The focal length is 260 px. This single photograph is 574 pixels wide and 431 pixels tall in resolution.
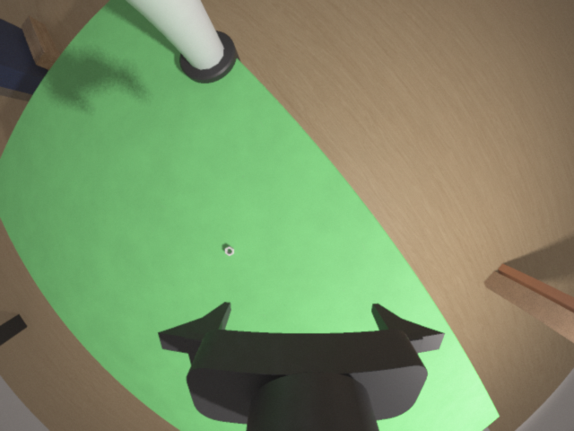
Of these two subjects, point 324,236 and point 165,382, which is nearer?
point 324,236

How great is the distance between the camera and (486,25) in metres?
1.08

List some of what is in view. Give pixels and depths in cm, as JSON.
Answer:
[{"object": "nut", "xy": [231, 249], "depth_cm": 39.2}]

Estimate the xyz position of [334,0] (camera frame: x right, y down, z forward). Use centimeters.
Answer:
(25.7, -117.0, 108.1)

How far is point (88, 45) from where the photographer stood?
0.34m

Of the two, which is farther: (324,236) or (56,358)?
(56,358)

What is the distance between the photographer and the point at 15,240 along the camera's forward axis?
39.3 centimetres

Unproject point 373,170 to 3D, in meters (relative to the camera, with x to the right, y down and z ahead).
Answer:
(0.423, -0.221, 1.224)

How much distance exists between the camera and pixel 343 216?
0.39 m

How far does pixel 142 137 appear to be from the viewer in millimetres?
370

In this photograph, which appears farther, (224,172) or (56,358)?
(56,358)

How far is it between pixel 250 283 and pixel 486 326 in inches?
75.34

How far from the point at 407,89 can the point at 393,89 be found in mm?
86

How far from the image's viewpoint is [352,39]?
3.677 ft

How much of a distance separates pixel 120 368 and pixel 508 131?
83.43 inches

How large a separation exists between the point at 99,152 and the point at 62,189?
4.88 inches

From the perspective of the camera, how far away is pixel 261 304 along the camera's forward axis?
41.3 cm

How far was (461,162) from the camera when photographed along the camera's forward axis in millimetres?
1219
